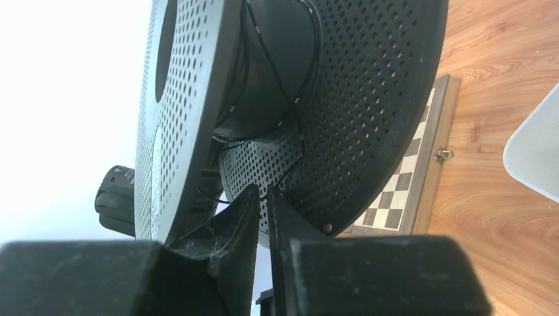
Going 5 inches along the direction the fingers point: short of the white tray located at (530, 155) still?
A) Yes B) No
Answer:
B
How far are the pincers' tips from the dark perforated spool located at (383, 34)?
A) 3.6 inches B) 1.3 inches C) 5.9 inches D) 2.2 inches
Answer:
A
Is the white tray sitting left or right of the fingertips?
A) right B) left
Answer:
A
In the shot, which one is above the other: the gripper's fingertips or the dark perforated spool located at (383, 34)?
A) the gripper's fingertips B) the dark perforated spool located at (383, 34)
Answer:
B
